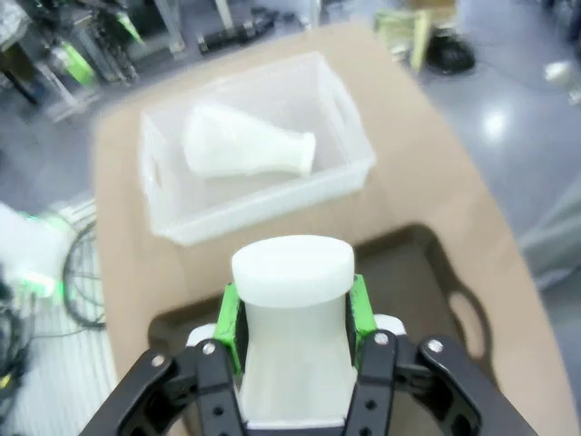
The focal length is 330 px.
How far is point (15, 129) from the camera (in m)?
2.126
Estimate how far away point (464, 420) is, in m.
0.073
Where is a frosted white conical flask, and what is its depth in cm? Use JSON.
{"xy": [293, 281], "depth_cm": 11.2}
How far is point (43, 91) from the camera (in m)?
2.195
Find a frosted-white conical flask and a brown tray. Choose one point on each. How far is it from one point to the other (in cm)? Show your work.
Frosted-white conical flask: pixel (227, 141), depth ≈ 41.3 cm
Brown tray: pixel (412, 282), depth ≈ 38.9 cm
Gap in the image plane ≈ 29.6 cm
Depth gap = 41.3 - 38.9 = 2.4 cm
Straight-line distance = √(gap in the image plane² + depth gap²) = √(29.6² + 2.4²) = 29.7 cm
